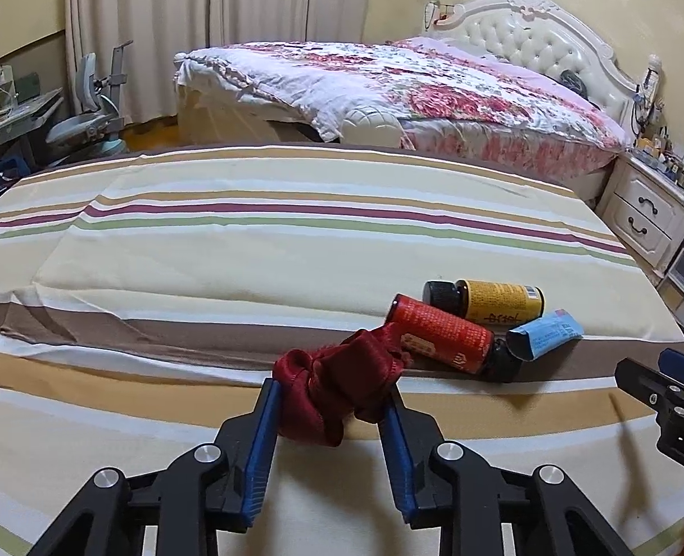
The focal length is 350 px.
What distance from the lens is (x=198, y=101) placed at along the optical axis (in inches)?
55.70

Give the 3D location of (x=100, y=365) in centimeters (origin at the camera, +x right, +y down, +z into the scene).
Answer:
(-12.4, 4.3, 14.1)

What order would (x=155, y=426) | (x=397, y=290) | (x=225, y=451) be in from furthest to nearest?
(x=397, y=290) → (x=155, y=426) → (x=225, y=451)

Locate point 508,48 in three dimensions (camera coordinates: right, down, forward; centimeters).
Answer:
(116.7, -161.1, 180.0)

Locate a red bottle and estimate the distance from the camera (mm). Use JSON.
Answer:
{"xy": [440, 332], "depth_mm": 154}

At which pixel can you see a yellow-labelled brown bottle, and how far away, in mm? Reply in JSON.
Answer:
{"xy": [497, 301], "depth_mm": 175}

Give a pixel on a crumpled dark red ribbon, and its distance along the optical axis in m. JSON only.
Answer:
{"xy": [339, 374], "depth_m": 0.103}

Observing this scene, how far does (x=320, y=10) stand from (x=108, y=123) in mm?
1954

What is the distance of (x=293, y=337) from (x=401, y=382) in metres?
0.058

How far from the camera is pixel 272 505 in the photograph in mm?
109

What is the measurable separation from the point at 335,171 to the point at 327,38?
2985 mm

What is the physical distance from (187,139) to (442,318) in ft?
6.950

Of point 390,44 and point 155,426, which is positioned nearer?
point 155,426

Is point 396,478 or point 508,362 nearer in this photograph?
point 396,478

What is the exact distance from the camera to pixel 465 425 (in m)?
0.140

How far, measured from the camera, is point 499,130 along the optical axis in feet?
2.278

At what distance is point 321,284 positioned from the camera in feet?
0.658

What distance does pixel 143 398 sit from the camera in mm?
133

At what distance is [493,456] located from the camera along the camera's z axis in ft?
0.423

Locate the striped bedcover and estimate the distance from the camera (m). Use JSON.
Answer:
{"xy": [210, 262], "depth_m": 0.207}

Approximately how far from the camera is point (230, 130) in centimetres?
105.0

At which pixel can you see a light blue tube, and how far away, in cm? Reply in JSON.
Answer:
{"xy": [544, 338], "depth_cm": 14.8}
